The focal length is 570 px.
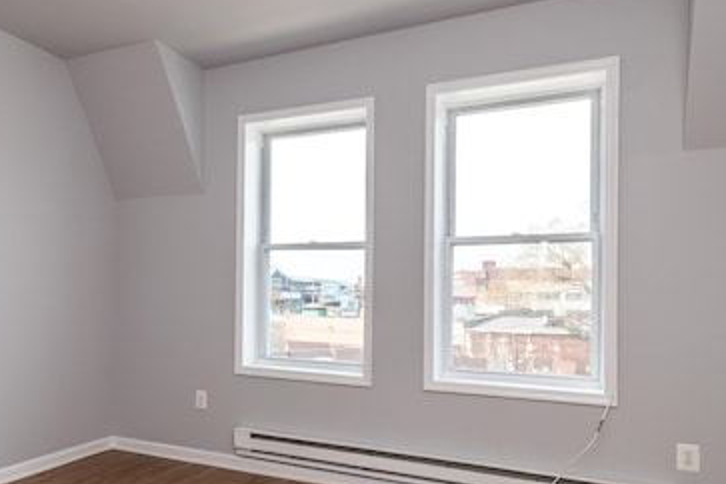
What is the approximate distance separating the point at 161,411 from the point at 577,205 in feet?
9.55

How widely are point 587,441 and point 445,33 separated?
7.34 feet

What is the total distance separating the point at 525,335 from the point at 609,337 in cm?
42

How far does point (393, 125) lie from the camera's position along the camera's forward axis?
3.36m

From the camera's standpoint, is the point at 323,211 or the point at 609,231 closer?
the point at 609,231

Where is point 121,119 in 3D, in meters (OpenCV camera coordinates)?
(-1.63, -0.82, 3.71)

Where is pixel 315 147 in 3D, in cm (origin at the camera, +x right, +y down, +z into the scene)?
(-33, -62, 376)

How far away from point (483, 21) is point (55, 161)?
8.93 ft

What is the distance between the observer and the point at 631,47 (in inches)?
116

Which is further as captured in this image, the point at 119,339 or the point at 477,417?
the point at 119,339

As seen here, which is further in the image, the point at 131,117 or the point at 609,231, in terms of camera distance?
the point at 131,117

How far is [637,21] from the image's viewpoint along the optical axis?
294 cm

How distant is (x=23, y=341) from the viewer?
10.7 ft

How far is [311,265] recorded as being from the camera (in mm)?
3704

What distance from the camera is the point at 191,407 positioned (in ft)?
12.2

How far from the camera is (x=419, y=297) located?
10.6ft

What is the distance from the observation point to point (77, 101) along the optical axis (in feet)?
12.2

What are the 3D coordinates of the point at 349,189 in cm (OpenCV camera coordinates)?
(-11, -33, 361)

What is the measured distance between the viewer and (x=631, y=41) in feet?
9.66

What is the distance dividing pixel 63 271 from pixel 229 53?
178 cm

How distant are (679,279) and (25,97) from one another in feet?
12.2
